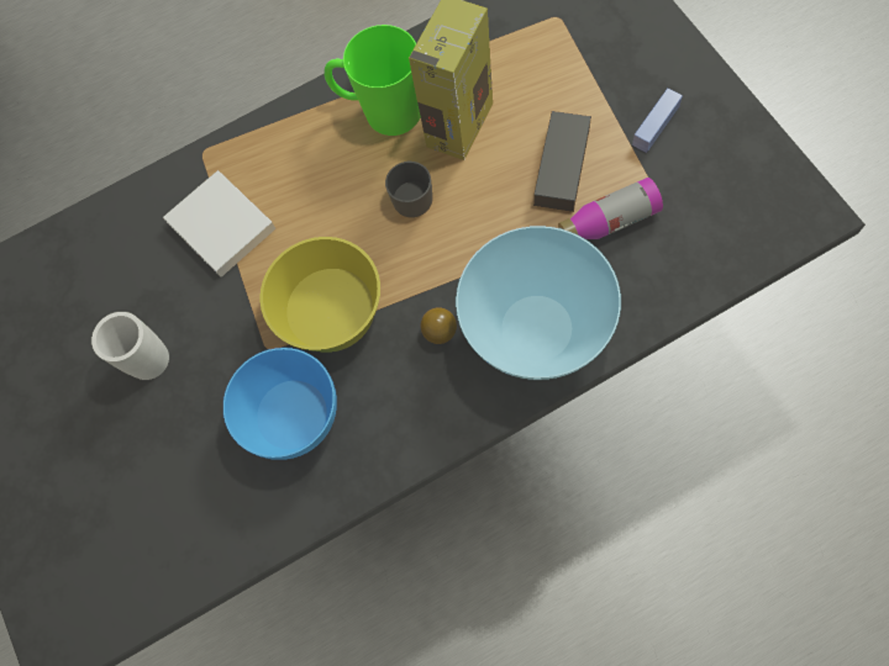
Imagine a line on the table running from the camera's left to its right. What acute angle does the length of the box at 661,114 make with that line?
55°
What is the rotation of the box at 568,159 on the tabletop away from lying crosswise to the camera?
77°
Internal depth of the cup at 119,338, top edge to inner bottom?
84 mm
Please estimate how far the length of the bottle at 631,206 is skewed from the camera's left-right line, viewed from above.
24°
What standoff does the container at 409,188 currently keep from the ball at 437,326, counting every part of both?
135 mm
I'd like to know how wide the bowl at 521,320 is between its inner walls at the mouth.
174 mm
